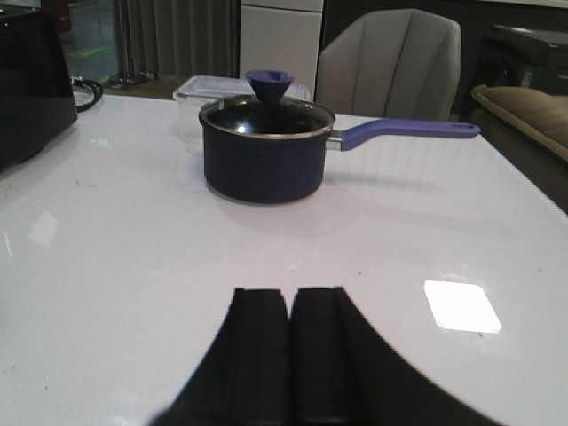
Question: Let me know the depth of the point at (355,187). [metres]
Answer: ~0.599 metres

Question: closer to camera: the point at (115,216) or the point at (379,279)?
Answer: the point at (379,279)

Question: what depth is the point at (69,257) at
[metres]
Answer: ~0.416 metres

